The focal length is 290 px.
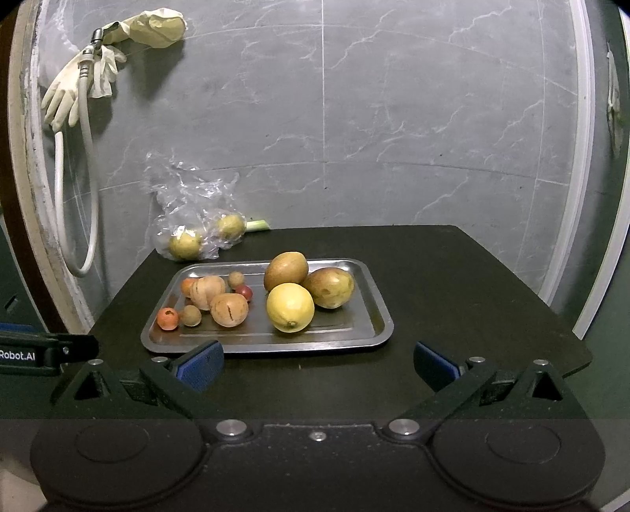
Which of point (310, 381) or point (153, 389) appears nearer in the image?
point (153, 389)

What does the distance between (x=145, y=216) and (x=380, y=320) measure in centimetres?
56.8

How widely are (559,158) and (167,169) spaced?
995 mm

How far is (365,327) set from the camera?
1.164 feet

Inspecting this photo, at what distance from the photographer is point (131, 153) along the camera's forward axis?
1.675 feet

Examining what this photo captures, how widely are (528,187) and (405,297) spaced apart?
56.7 cm

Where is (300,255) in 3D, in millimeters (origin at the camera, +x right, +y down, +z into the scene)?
(-29, -23, 408)

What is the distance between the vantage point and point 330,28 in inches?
17.09

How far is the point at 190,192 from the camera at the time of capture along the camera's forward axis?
0.484 meters

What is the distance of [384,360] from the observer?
30.9 centimetres

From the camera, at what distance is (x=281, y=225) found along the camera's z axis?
0.635m

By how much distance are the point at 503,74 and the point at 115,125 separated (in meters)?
0.908

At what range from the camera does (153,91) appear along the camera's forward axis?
453 mm

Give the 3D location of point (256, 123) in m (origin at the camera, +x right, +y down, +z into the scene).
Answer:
(-0.129, -0.297, 0.524)

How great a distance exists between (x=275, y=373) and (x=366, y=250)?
318 mm

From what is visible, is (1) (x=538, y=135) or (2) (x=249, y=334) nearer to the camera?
(2) (x=249, y=334)

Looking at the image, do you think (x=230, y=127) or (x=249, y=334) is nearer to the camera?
(x=249, y=334)

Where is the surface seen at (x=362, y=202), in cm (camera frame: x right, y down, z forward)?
(9.0, -15.2, 62.4)

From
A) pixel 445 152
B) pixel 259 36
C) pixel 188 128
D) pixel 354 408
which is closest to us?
pixel 354 408

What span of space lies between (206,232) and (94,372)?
18.38 inches

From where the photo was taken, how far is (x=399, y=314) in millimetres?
379

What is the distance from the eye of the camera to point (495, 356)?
11.84 inches

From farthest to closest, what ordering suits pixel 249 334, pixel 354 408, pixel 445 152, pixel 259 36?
1. pixel 445 152
2. pixel 259 36
3. pixel 249 334
4. pixel 354 408
